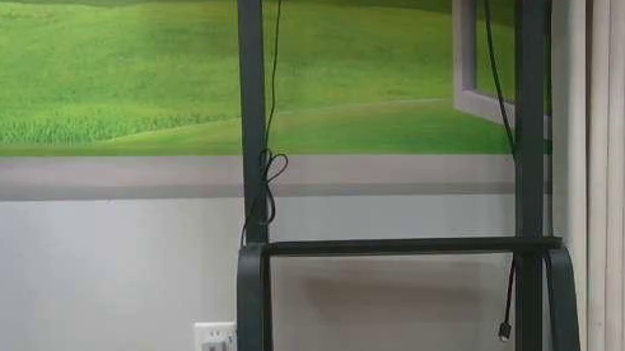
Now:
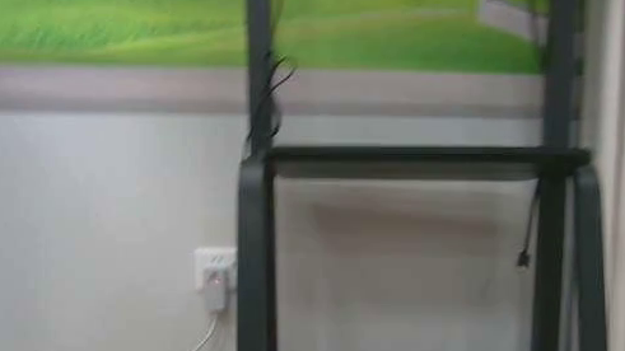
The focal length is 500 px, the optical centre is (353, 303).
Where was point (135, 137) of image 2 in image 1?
[136, 221]
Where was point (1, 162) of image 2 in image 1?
[8, 247]
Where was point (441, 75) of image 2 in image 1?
[421, 157]
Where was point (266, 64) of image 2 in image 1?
[263, 158]
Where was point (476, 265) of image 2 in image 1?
[461, 330]
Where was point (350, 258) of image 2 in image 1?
[342, 328]
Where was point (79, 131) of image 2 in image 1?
[83, 217]
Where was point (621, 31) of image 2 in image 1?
[583, 121]
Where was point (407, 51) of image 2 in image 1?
[390, 136]
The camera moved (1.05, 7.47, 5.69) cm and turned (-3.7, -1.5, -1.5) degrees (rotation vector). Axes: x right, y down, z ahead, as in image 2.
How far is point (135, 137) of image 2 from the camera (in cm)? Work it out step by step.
Match in image 1: (136, 221)
Lens distortion: small
Corrected for the turn = (136, 221) rotated by (3.7, 1.5, 1.5) degrees = (151, 183)
Parallax in y = 183 - 137 = 46 px
Pixels from centre = 183 - 303 = -120 px
Depth = (focal length * move down - pixels from centre * move ahead) / parallax = (500 * 7.47 - (-120) * 5.69) / 46 = (3735 - (-682.8)) / 46 = 4417.8 / 46 = 96.0 cm
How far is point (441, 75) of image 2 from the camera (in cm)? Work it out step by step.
Match in image 1: (421, 157)
Lens distortion: small
Corrected for the turn = (421, 157) rotated by (3.7, 1.5, 1.5) degrees = (440, 123)
Parallax in y = 123 - 75 = 48 px
Pixels from centre = 123 - 303 = -180 px
Depth = (focal length * move down - pixels from centre * move ahead) / parallax = (500 * 7.47 - (-180) * 5.69) / 48 = (3735 - (-1024.2)) / 48 = 4759.2 / 48 = 99.1 cm
